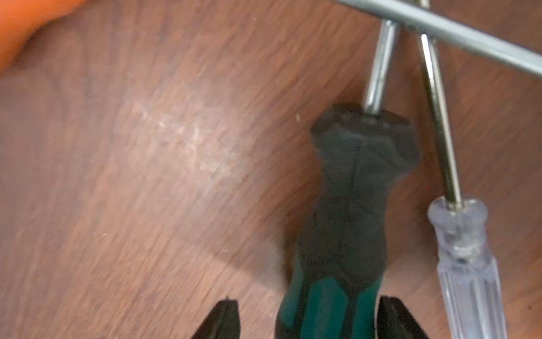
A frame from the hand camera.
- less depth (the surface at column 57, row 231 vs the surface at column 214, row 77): surface at column 214, row 77
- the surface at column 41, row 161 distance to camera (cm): 10.7
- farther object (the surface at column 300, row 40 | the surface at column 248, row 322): surface at column 248, row 322
